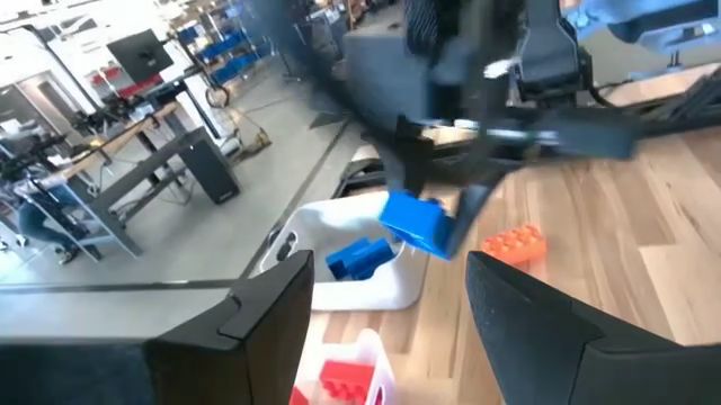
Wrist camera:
how far left or right do the fingers have to go to be in line with the orange block at pixel x=516, y=246
15.8 centimeters right.

Measure the sideways offset of the blue block at pixel x=414, y=218 from the jaws.
2.0 centimeters right.

would 35 centimeters of forward travel leave the gripper short of the orange block at pixel x=516, y=246
Yes or no?
No.

